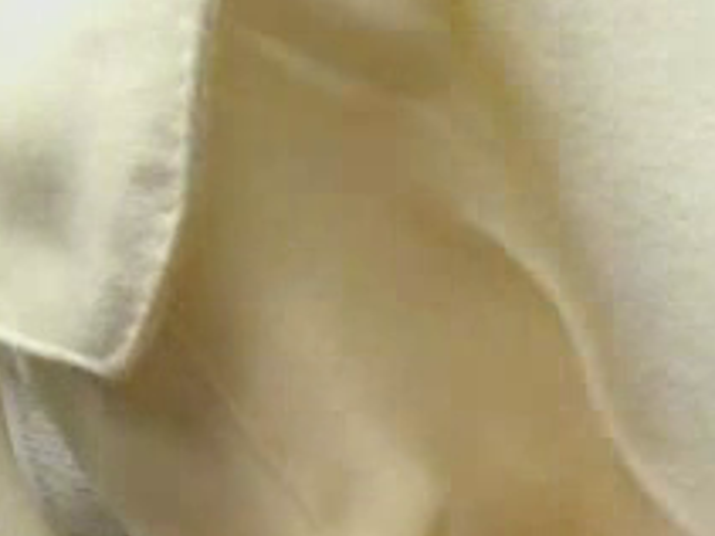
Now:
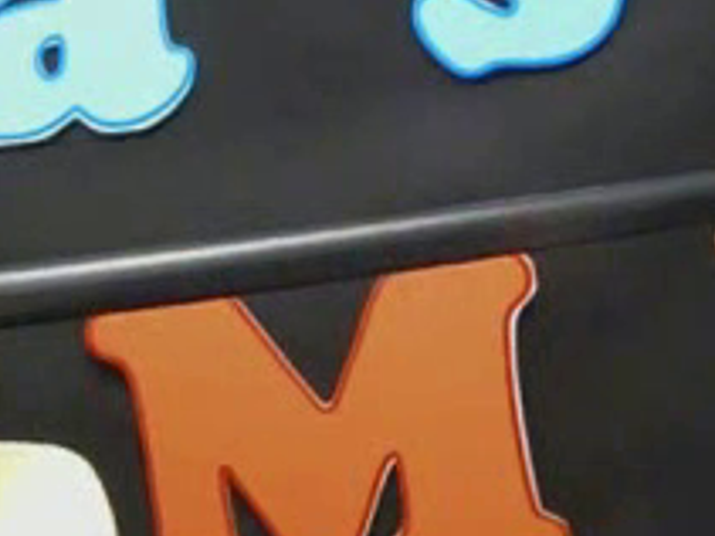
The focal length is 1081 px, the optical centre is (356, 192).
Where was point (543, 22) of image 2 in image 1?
out of view
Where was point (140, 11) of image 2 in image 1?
out of view
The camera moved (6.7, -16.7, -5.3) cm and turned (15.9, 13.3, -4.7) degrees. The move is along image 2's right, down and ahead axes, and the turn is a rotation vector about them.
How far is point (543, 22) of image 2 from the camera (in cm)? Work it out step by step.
Same point in image 1: out of view, so can't triangulate
Depth by eye ≈ 92.7 cm
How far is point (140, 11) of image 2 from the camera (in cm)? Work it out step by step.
Same point in image 1: out of view, so can't triangulate
Depth by eye ≈ 96.9 cm
